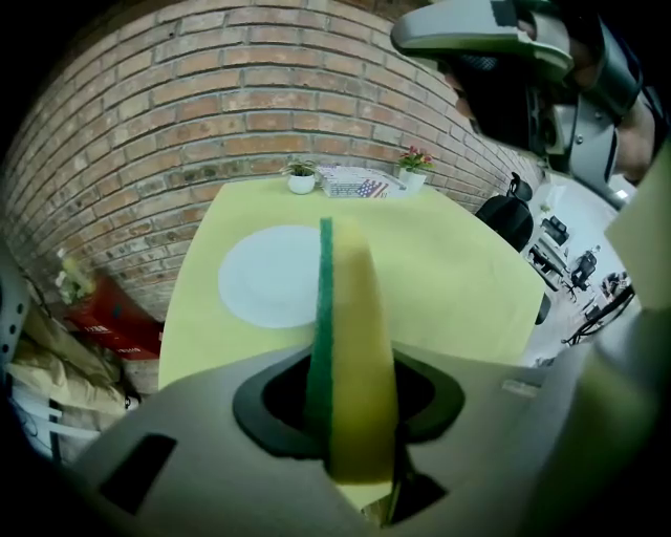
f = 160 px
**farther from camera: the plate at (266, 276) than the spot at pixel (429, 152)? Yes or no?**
No

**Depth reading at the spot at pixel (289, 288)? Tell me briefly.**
Looks like 164 millimetres.

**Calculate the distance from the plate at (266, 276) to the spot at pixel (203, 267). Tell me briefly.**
Close to 93 millimetres.

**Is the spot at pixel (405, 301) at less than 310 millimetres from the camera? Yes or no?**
Yes

